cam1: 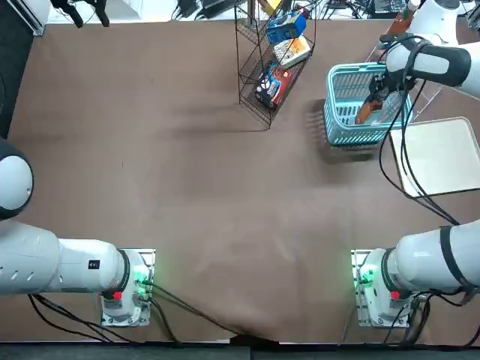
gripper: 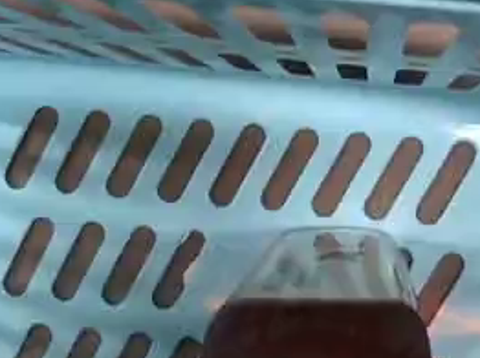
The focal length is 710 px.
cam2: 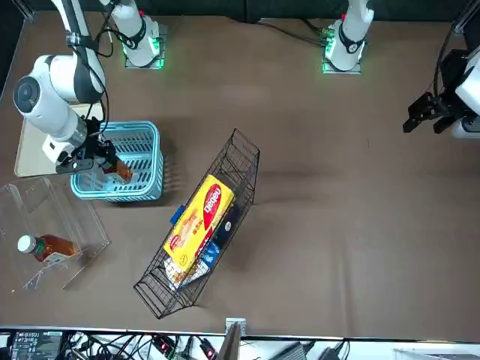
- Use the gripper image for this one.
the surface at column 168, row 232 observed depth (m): 0.309
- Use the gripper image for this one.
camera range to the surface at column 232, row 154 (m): 0.301
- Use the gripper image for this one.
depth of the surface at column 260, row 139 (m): 0.298
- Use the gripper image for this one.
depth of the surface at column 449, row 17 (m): 0.136
